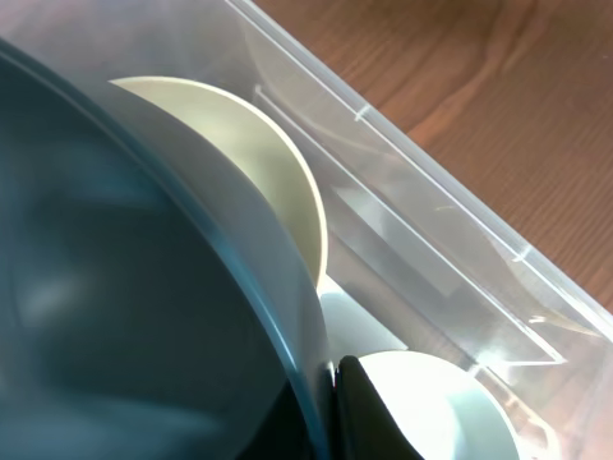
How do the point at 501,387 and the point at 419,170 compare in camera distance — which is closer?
the point at 419,170

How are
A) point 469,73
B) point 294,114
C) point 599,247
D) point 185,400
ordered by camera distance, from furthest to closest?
1. point 469,73
2. point 599,247
3. point 294,114
4. point 185,400

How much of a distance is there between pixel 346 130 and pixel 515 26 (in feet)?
0.816

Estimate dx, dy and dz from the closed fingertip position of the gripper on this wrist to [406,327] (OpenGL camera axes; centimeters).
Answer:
(6.4, -3.1, -17.7)

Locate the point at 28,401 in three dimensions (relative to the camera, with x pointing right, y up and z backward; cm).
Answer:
(-9.2, -5.7, -14.0)

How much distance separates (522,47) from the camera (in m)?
0.322

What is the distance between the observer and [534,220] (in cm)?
29.2

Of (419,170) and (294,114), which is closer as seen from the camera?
(419,170)

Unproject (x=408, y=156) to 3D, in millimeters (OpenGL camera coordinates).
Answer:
(39, 28, -156)

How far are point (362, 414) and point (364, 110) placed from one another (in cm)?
12.1

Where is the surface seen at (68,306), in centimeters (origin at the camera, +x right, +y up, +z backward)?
(-7.8, -2.5, -13.8)

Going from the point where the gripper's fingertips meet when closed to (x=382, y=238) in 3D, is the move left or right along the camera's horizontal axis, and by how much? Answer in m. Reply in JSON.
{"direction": "right", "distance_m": 0.050}

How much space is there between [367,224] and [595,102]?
0.687ft

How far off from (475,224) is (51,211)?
14.4cm

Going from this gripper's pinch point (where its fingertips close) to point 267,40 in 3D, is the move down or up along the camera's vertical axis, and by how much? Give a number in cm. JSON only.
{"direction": "up", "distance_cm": 10.9}

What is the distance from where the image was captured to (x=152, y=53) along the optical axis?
31.0cm

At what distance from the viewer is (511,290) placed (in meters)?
0.171

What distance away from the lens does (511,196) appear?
0.968 ft

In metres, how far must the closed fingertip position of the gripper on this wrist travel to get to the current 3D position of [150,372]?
0.068

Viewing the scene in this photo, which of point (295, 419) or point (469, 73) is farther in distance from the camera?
point (469, 73)

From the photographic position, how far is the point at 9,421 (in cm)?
13.7

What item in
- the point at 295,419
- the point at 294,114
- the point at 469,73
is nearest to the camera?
the point at 295,419

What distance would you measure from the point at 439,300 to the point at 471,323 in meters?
0.026

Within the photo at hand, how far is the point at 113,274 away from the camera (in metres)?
0.133

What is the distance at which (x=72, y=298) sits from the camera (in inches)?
5.43

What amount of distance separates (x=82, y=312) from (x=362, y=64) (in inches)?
10.24

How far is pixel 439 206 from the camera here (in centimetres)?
16.1
